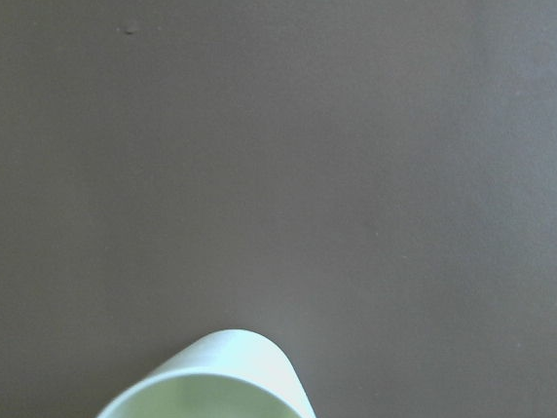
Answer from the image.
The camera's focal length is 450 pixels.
**Judging by depth only, is the spot at <161, 373> nearer to the viewer than the spot at <413, 386>?**
yes

**Find the distance between the spot at <101, 358> and the spot at <549, 131>.**
Somewhere around 9.2 inches.

**From the viewpoint of this shot, is the spot at <549, 131> under 13 inches away?**
yes

**Give the depth of the spot at <207, 118> relative to the camera.**
The spot at <207, 118> sits about 8.2 inches away.

**Check whether the distance from the camera to the spot at <40, 285> is below 10 inches.**
yes

**From where this photo was taken, how far away is the spot at <492, 170>?**
Somewhere near 8.2 inches.

